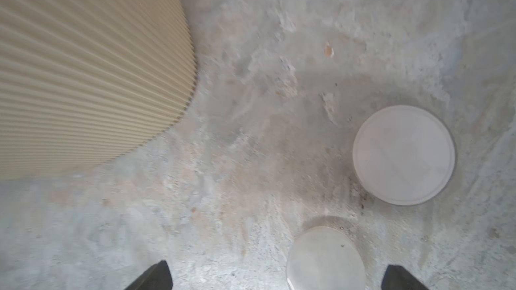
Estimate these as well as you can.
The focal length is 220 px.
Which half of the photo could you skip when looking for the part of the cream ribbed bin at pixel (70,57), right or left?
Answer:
right
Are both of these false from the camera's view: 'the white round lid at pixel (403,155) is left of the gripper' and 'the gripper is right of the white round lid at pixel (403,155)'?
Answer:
yes
